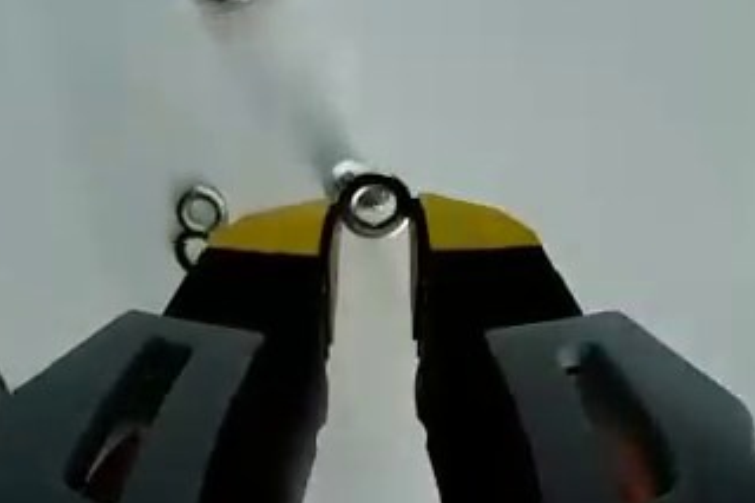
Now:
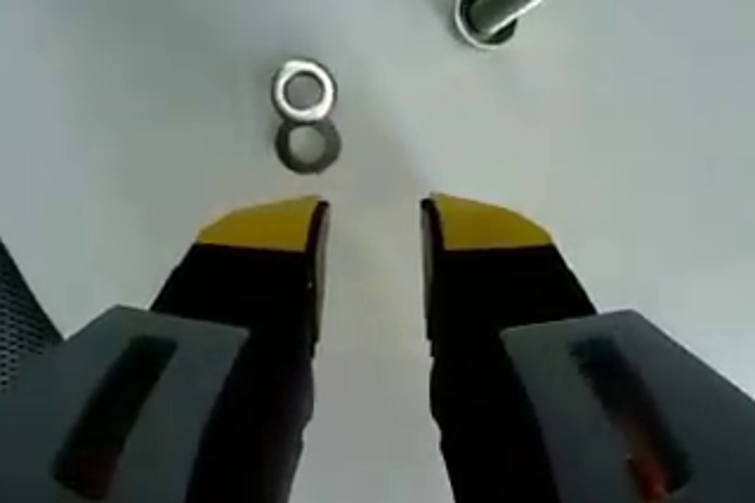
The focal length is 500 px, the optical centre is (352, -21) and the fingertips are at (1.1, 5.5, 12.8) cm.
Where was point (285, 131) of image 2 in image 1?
[183, 238]
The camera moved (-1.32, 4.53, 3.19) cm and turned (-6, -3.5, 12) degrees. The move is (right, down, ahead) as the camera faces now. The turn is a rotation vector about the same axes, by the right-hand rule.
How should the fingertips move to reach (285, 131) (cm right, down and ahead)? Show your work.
In image 1: (183, 238)
Lens distortion: too large to triangulate
Depth: about 14.2 cm
Right of the camera: about -2.0 cm
Down from the camera: about 4.5 cm
Offset = (right, down, depth) - fingertips = (-2.0, 4.5, 14.2) - (1.1, 5.5, 12.8) = (-3.1, -1.0, 1.4) cm
Would the fingertips close on that exact spot? maybe
